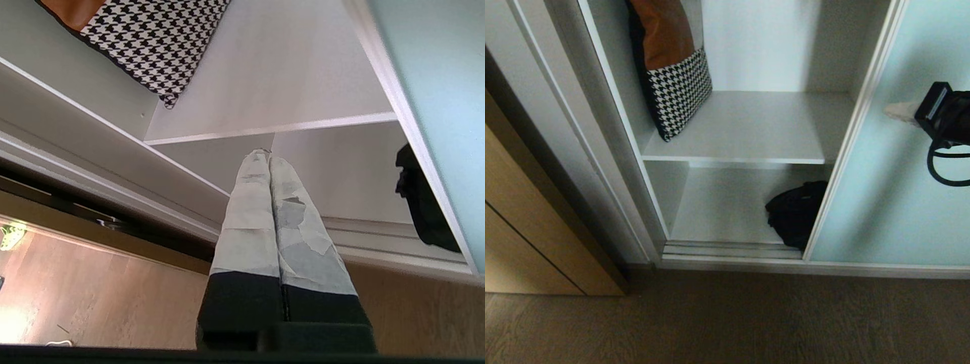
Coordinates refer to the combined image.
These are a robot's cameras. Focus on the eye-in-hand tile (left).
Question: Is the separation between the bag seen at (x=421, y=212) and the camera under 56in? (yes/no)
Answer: yes

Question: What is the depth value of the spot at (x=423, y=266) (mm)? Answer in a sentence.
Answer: The distance from the camera to the spot at (x=423, y=266) is 727mm.

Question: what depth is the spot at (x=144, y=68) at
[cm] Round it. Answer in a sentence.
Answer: The estimated depth of the spot at (x=144, y=68) from the camera is 62cm.

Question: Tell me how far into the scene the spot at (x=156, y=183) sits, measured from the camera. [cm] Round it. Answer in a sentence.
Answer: From the viewpoint of this photo, the spot at (x=156, y=183) is 78cm away.

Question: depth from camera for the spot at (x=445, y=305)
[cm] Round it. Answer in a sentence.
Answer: Relative to the camera, the spot at (x=445, y=305) sits at a depth of 73cm.

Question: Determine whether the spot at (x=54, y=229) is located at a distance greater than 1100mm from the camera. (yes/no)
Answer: no

